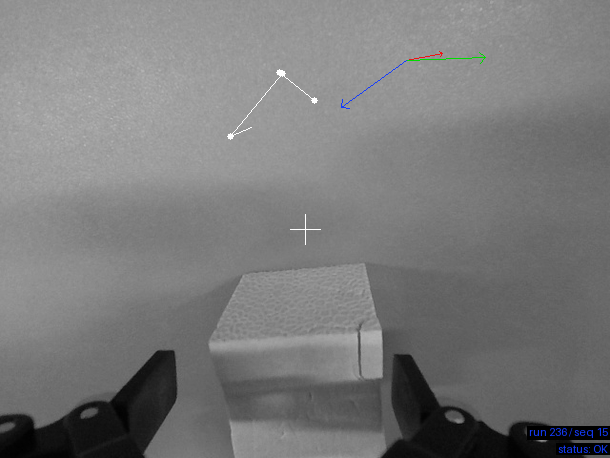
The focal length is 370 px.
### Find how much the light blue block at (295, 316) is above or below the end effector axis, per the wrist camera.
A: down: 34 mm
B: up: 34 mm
B: up: 34 mm

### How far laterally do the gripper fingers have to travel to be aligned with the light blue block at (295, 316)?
right: 6 mm

